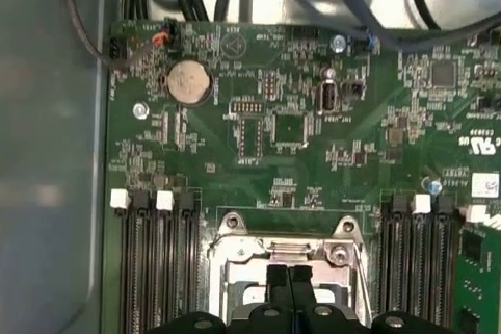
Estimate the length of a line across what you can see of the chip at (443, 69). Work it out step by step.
Real span ≈ 1.3 cm
Edge pixels: (443, 60), (443, 86)
Span in the image = 86 - 60 = 26 px
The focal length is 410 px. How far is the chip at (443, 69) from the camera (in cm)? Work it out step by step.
Distance = focal length × real span / span in the image = 410 × 1.3 / 26 = 20.5 cm
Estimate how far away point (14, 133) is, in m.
0.13
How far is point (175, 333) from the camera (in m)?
0.10
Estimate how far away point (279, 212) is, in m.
0.20
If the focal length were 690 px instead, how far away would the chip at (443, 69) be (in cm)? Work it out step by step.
Distance = focal length × real span / span in the image = 690 × 1.3 / 26 = 34.5 cm
